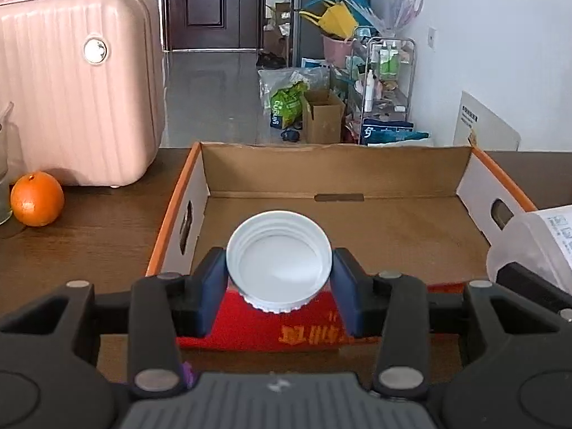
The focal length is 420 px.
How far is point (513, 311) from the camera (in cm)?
8.2
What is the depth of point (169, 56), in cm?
451.1
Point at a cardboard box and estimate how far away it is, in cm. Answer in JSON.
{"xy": [321, 109], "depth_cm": 227.1}
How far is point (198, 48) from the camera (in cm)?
470.7
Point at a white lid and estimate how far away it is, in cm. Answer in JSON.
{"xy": [278, 253], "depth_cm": 15.2}
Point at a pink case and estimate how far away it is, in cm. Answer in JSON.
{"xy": [70, 51], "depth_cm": 39.7}
